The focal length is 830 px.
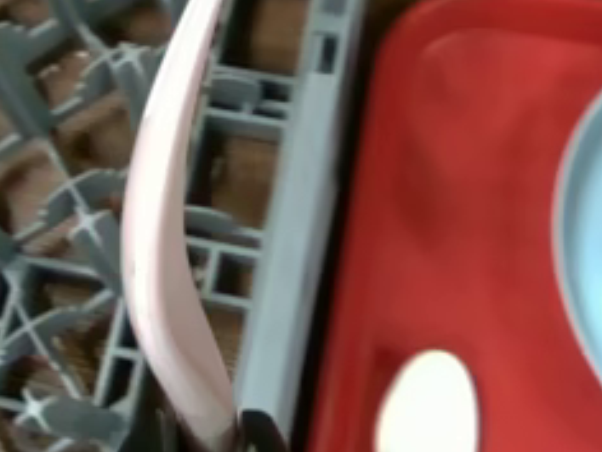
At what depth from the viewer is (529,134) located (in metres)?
0.34

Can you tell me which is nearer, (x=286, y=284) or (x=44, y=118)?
(x=286, y=284)

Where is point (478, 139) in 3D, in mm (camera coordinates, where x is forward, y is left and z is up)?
(337, -70, 35)

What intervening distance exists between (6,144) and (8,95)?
36 mm

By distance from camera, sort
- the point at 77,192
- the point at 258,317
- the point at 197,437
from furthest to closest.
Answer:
the point at 77,192 > the point at 258,317 > the point at 197,437

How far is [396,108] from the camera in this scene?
33.8 centimetres

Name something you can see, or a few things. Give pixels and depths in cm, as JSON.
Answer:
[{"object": "white plastic fork", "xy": [161, 197], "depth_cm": 9.0}]

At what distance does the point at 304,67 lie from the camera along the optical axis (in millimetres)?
245

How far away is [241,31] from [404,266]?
0.12 meters

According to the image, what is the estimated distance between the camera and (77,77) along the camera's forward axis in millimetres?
336

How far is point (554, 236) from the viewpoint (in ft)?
1.00

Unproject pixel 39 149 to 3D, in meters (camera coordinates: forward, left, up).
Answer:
(0.324, 0.105, 0.031)

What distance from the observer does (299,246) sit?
222 millimetres

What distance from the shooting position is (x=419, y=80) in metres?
0.34

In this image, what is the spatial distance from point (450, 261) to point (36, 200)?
0.529 ft

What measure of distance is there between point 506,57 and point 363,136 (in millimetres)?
72

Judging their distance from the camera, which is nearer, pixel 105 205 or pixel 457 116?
pixel 105 205

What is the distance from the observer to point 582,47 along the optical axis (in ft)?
1.15
